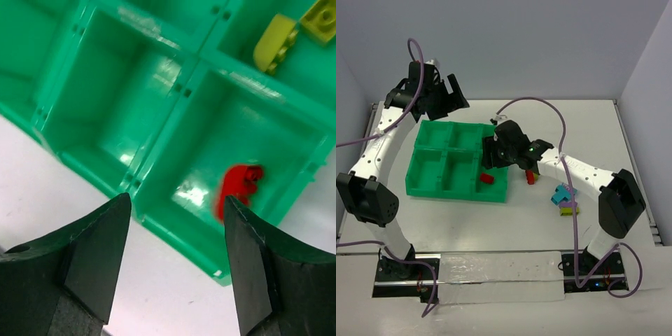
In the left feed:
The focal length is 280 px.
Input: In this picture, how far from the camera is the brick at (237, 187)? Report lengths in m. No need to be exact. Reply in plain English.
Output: Looks like 0.26 meters.
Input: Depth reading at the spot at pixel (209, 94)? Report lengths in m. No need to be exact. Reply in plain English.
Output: It's about 0.24 meters away.
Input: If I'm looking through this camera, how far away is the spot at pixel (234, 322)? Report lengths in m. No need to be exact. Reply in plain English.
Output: The depth is 0.30 meters.
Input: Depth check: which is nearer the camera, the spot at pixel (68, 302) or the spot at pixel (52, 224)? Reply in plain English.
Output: The spot at pixel (68, 302), I think.
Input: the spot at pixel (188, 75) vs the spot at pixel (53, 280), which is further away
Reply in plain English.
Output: The spot at pixel (188, 75) is the more distant one.
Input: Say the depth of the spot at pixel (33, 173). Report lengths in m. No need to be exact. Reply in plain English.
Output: It's 0.40 meters away.
